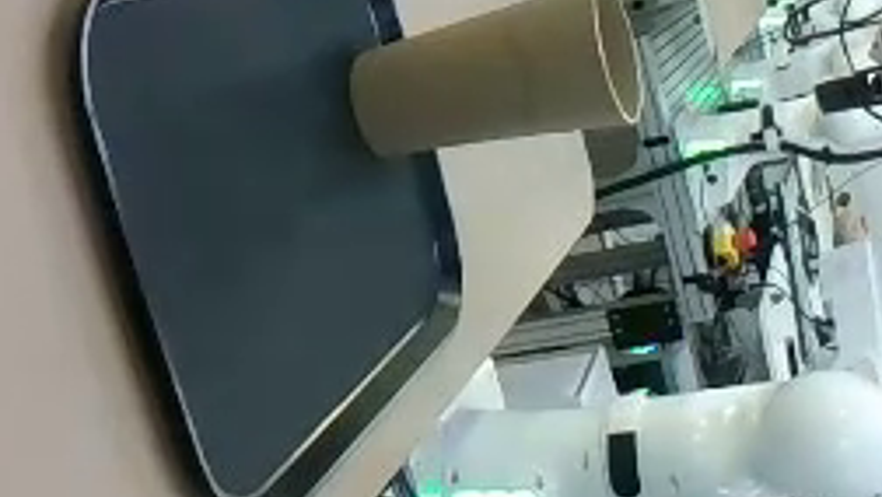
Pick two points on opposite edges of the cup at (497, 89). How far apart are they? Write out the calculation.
Actual size ≈ 7.0 cm
Opposite edges: (487, 16), (504, 137)
Size in the image = √((504 - 487)² + (137 - 16)²) = 122 px
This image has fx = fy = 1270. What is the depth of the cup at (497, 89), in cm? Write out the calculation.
Depth = focal length × actual size / size in the image = 1270 × 7.0 / 122 = 72.9 cm
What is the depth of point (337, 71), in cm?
73.5
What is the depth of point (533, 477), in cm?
106.3
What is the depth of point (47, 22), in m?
0.50
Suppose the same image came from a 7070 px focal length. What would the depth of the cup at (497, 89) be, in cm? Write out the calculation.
Depth = focal length × actual size / size in the image = 7070 × 7.0 / 122 = 405.7 cm
